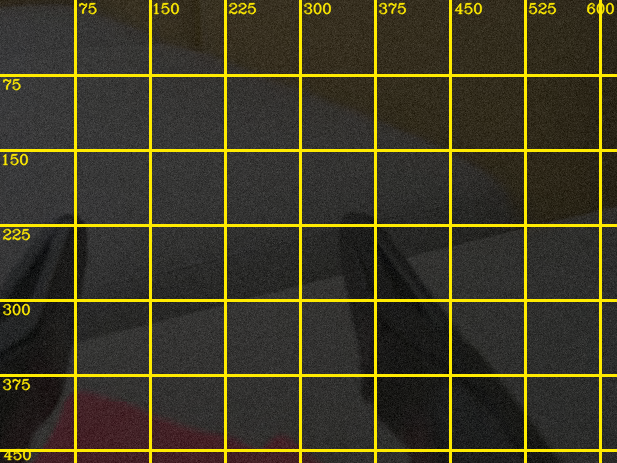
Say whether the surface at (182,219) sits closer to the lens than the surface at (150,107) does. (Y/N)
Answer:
Y
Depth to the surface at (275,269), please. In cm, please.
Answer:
58.6cm
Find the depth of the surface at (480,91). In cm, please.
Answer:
80.8cm
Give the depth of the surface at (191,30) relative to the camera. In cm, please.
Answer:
159.9cm
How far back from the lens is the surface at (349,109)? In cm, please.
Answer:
96.8cm
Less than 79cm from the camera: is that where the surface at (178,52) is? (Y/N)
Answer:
N
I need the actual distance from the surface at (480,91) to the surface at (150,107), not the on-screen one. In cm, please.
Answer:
43.8cm
